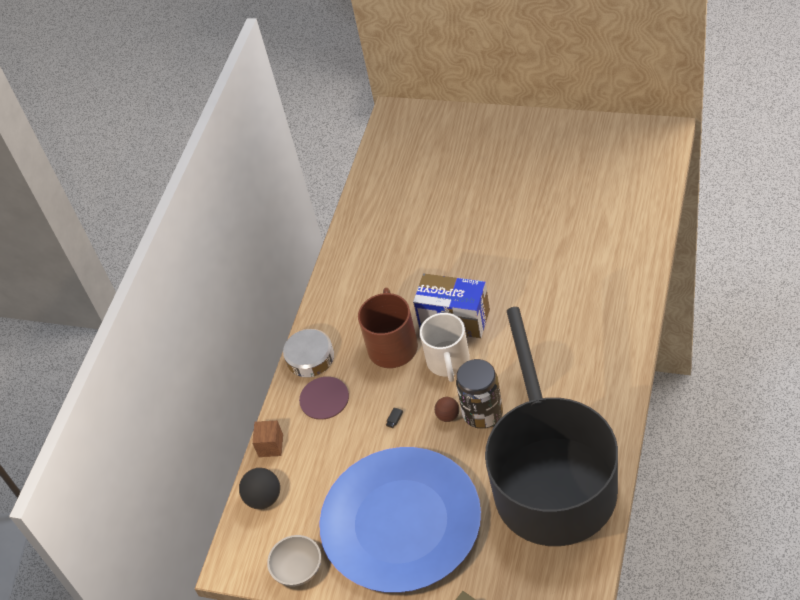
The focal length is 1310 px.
[INFO] measured distance the plate at (400,519) to the can at (308,353) (meters): 0.36
[INFO] depth at pixel (482,325) (meters): 2.26
[INFO] the jar at (479,393) range from camera (meters): 2.07
[INFO] pixel (482,325)–the ball at (446,409) distance (meters): 0.19
[INFO] 3D dist pixel (348,541) to the jar at (479,393) (meters): 0.31
[INFO] camera depth of the plate at (400,519) (meters): 2.06
[INFO] the can at (308,353) z-depth (meters): 2.26
